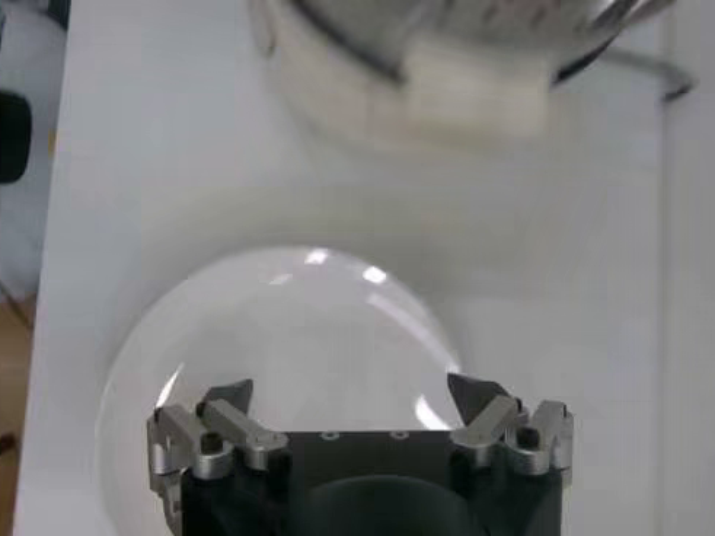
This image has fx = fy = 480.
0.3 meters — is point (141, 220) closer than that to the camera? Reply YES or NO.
NO

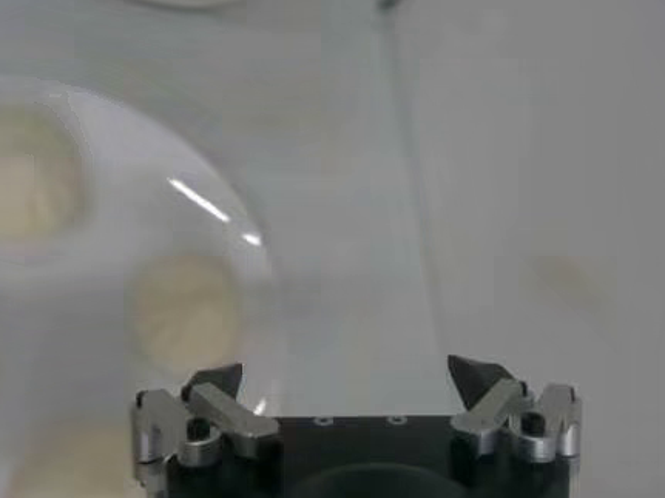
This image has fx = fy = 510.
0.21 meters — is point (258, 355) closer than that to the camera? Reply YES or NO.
NO

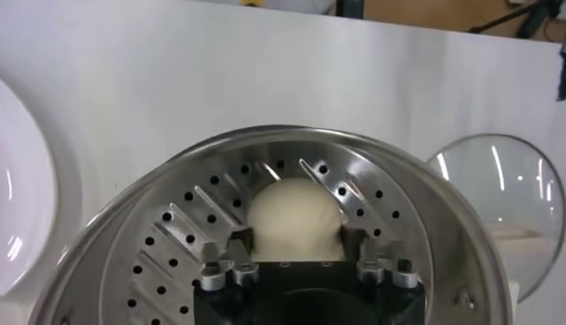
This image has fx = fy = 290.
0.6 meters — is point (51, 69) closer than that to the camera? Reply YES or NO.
YES

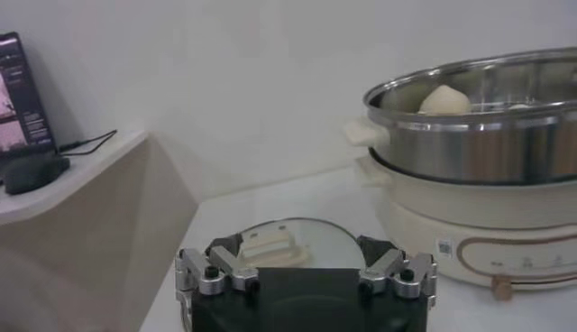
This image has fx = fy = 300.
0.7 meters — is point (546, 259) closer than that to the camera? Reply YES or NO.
YES

